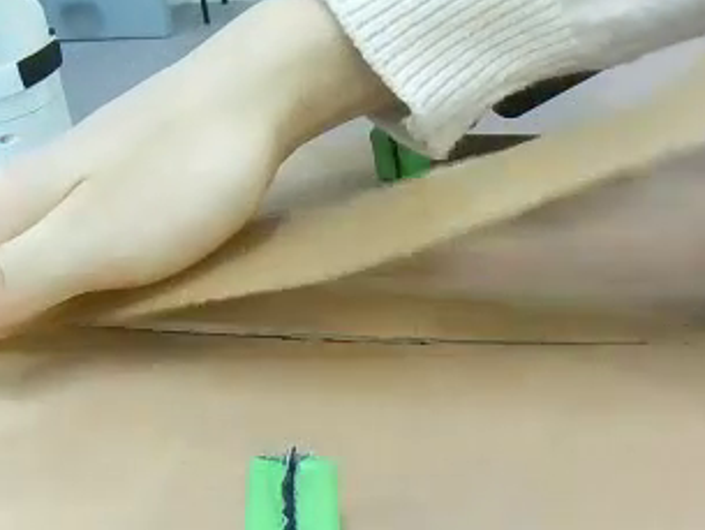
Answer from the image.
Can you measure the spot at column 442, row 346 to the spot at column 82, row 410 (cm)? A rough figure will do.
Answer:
Around 9 cm, point to point.
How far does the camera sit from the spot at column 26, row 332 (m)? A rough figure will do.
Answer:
About 0.23 m from the camera.
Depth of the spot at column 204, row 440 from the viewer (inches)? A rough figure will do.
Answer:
Depth: 8 in.
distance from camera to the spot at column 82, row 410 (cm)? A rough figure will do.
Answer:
Its depth is about 20 cm.
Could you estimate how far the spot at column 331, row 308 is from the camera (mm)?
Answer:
Close to 235 mm.
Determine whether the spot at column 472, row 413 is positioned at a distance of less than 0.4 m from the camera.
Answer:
Yes.
